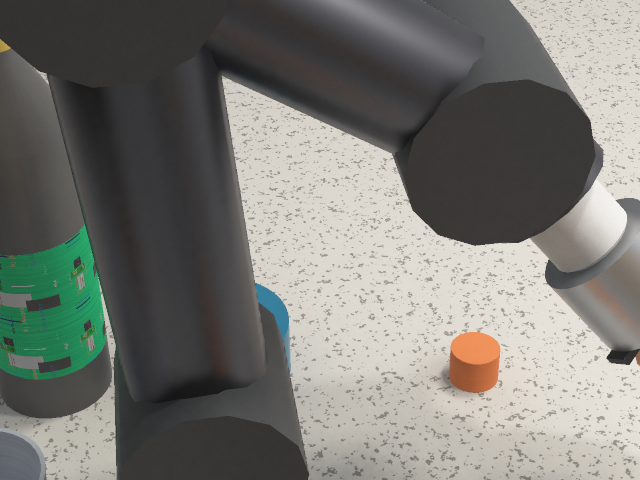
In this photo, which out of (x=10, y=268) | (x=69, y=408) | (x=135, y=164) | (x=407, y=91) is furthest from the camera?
(x=69, y=408)

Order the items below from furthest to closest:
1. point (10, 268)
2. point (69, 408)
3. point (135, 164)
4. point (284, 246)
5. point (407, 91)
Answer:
point (284, 246) > point (69, 408) > point (10, 268) > point (407, 91) > point (135, 164)

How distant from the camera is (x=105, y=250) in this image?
66.0 cm

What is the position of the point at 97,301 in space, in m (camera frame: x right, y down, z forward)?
(-0.166, 0.046, 0.948)

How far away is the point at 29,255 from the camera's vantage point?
87.7 cm

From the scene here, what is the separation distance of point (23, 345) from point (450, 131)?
15.51 inches

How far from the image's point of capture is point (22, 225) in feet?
2.828

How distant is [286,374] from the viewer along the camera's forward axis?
2.545 ft

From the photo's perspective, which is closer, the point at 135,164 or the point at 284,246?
the point at 135,164

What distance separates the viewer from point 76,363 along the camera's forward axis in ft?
3.106

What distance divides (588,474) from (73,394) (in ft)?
1.266

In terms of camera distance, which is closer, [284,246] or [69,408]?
[69,408]

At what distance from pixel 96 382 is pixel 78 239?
5.21 inches

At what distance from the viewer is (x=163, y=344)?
0.685 metres

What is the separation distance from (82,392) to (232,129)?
0.422 metres

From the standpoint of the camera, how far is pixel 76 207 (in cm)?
88.7

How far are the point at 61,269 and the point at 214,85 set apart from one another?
1.043 ft

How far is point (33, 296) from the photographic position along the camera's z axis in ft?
2.945

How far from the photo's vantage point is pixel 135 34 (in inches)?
21.86

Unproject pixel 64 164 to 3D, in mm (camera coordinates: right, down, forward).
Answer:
(-173, -51, 860)

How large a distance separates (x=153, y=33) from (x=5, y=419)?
0.498 metres

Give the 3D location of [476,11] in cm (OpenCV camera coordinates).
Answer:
(9.2, -13.4, 74.6)

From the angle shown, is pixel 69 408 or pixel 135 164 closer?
pixel 135 164
